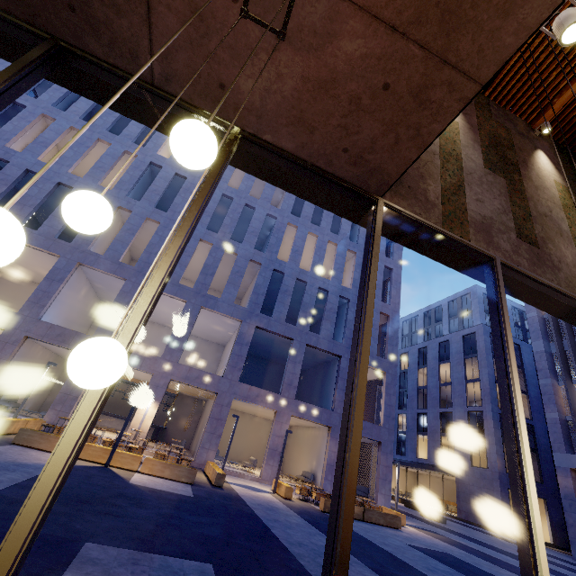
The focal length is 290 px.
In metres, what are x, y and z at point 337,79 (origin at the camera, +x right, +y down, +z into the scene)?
(0.47, -2.00, 2.76)

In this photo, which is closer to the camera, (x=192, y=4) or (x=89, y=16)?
(x=192, y=4)

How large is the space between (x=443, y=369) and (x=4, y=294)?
49.2 metres

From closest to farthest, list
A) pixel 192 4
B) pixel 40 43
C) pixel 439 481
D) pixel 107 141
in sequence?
pixel 192 4 → pixel 40 43 → pixel 107 141 → pixel 439 481

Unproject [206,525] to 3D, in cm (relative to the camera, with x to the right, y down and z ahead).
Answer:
(-190, 554, 673)

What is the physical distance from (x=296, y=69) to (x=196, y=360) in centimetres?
2593

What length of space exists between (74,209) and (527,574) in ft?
14.6

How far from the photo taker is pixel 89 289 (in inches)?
834

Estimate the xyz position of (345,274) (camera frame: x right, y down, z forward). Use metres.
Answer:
(5.46, -1.33, 27.50)

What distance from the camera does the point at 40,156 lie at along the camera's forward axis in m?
20.1

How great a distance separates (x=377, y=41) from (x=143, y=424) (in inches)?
741

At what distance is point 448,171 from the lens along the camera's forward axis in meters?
4.69

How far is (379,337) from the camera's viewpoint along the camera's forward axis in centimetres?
2656

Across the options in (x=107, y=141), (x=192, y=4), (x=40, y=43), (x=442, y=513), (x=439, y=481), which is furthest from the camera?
(x=439, y=481)

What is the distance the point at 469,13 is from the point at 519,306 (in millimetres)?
51290

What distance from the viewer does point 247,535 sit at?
22.3ft

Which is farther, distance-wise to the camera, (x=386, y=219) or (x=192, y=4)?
(x=386, y=219)

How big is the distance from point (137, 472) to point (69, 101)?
2843 cm

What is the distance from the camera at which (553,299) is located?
15.5 ft

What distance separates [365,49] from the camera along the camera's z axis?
2.51 m

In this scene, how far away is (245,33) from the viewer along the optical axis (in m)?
2.62

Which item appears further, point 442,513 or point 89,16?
point 442,513

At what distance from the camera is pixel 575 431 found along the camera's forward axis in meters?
23.8
